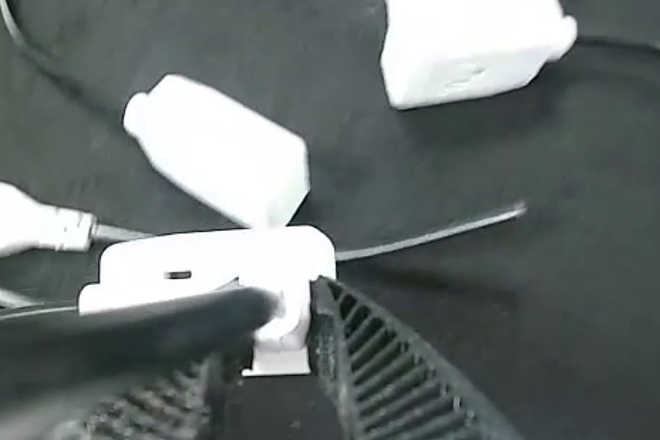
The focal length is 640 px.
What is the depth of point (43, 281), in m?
0.190
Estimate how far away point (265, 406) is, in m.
0.179
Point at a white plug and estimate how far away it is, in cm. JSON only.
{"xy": [471, 43], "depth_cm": 18.5}
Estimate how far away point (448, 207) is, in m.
0.197
